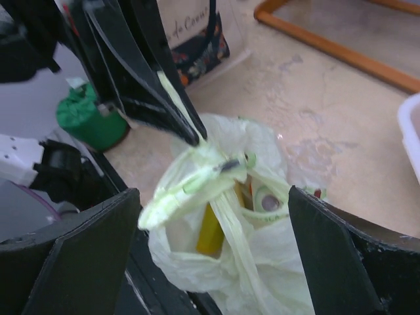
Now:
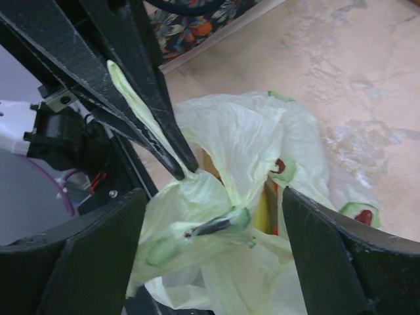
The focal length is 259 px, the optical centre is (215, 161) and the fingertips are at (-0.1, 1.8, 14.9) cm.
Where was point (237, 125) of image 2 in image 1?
[220, 128]
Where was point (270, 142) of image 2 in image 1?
[239, 141]
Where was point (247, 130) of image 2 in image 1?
[226, 133]
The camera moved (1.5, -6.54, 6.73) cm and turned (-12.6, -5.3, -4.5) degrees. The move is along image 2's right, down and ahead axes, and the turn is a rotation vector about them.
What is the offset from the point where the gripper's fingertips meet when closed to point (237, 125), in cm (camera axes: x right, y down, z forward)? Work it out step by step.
Same point in image 1: (220, 128)
Lens distortion: small
Corrected for the turn = (220, 128) rotated by (12.6, 5.3, 4.5) degrees = (250, 69)
Disparity in y = 69 - 125 = -56 px
Pixels from centre = 69 - 161 = -92 px
Depth = (focal length * move down - pixels from centre * move ahead) / disparity = (259 * (-6.54) - (-92) * 6.73) / (-56) = (-1693.86 - (-619.16)) / (-56) = -1074.7 / (-56) = 19.2 cm
Right of the camera = (x - centre x) * depth / focal length = (237 - 215) * 19.2 / 259 = 1.6 cm
Down from the camera = (y - centre y) * depth / focal length = (125 - 161) * 19.2 / 259 = -2.7 cm
From the fingertips = (right, down, depth) - fingertips = (1.6, -2.7, 19.2) - (-0.1, 1.8, 14.9) = (1.7, -4.5, 4.3) cm
Would the fingertips close on that exact spot? no
